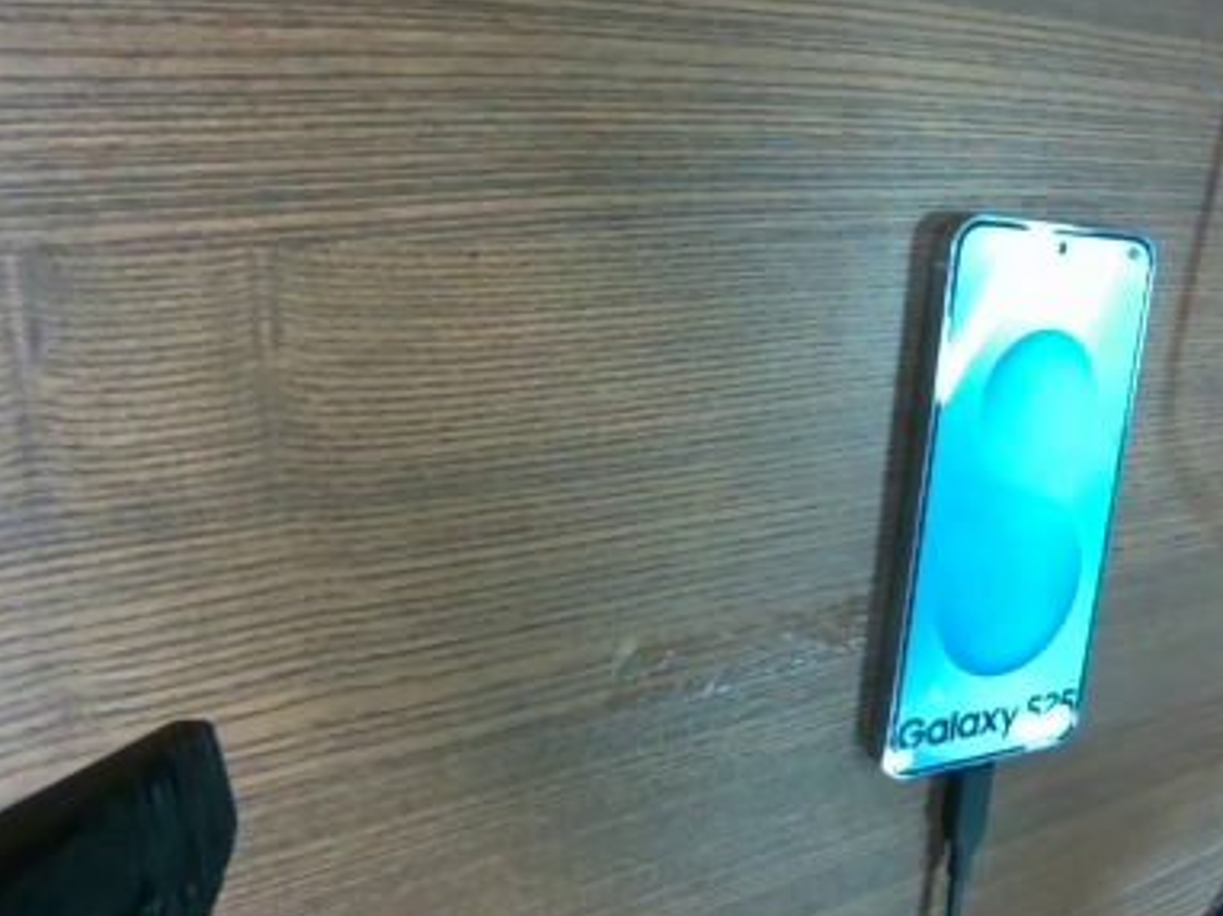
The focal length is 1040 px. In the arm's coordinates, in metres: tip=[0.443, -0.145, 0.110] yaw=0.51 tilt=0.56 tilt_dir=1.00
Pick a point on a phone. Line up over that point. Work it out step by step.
Phone: pixel (1035, 347)
Where the gripper would land: (427, 469)
Offset right in the picture ≈ 0.151 m
Offset up in the picture ≈ 0.015 m
Picture right, in the arm's axes = (cos(yaw), sin(yaw)) = (cos(0.51), sin(0.51)) = (0.873, 0.488)
Picture up, in the arm's axes = (-sin(yaw), cos(yaw)) = (-0.488, 0.873)
Move = offset right × picture right + offset up × picture up = 0.151 × (0.873, 0.488) + 0.015 × (-0.488, 0.873) = (0.125, 0.087) m
New position = tip + move = (0.443, -0.145) + (0.125, 0.087) = (0.568, -0.058) m
Distance to move = √(0.125² + 0.087²) = 0.152 m
Already lined up (within 0.02 m)? 0.152 ≥ 0.02, so no
